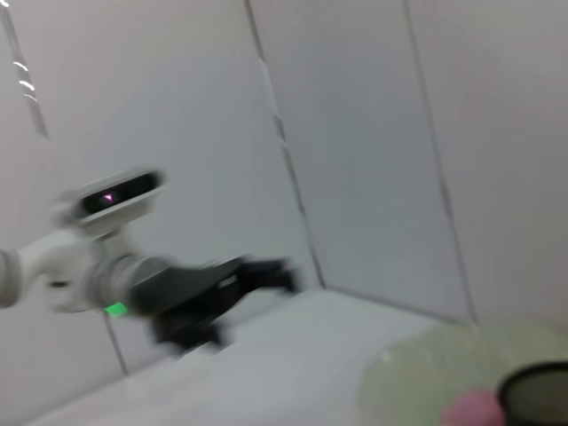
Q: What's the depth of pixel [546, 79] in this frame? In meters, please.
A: 0.552 m.
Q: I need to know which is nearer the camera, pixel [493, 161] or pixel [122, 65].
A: Pixel [493, 161].
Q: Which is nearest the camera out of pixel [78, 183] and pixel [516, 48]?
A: Pixel [516, 48].
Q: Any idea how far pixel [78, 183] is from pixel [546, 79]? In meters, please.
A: 0.692 m.
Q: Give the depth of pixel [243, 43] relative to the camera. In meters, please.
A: 0.998 m.
